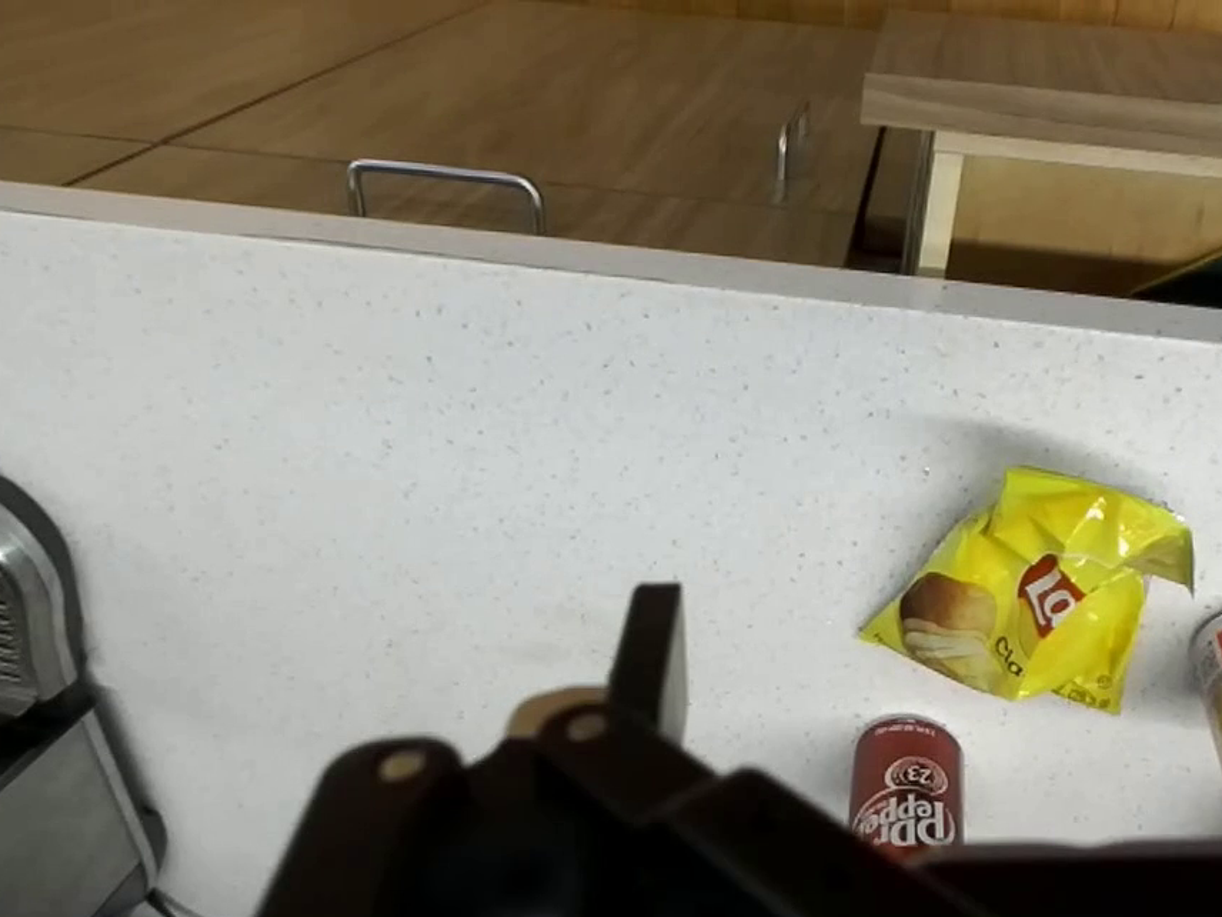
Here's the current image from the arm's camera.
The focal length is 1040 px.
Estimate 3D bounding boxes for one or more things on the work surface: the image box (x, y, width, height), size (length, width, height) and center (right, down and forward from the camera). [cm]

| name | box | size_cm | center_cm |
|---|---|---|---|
| yellow chip bag | [861, 467, 332, 246] | [11.8, 11.5, 5.3] | [18.2, 4.9, 42.2] |

